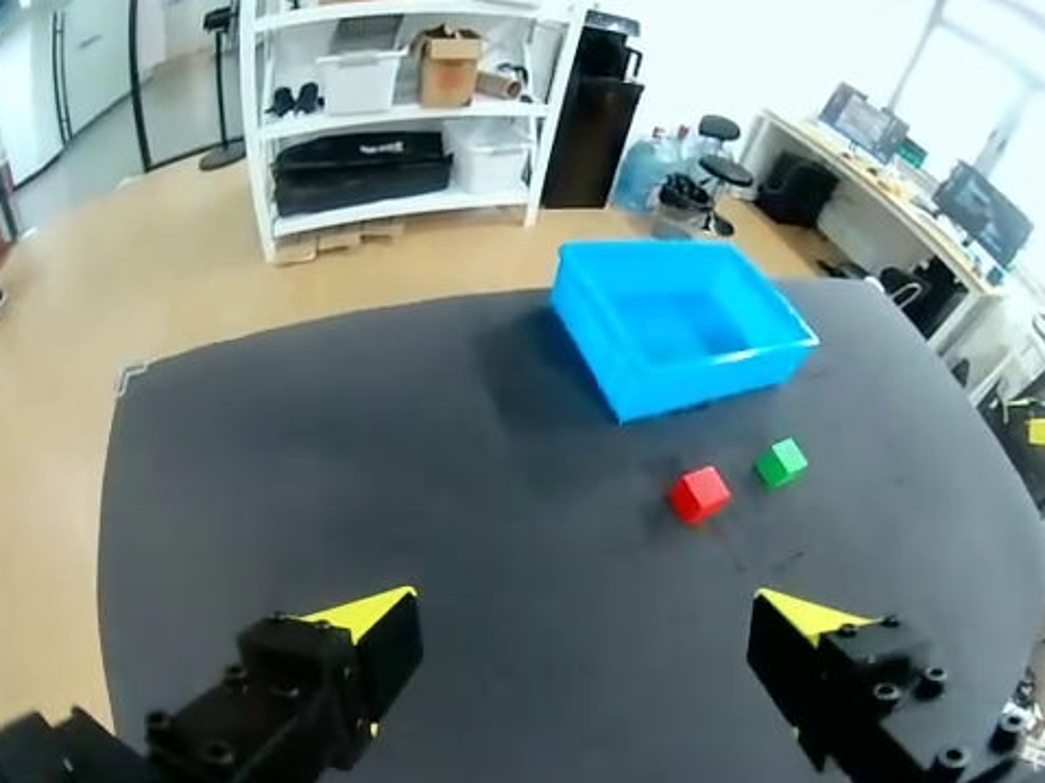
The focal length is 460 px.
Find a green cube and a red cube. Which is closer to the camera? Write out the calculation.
Green cube: at (784, 461), depth ≈ 36.9 cm
Red cube: at (701, 494), depth ≈ 32.7 cm
Compare the depths: 32.7 < 36.9
Answer: red cube
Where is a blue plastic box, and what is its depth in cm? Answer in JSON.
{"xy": [681, 326], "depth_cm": 48.0}
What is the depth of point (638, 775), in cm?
22.4
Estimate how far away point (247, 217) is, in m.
1.519
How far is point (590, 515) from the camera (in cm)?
32.7
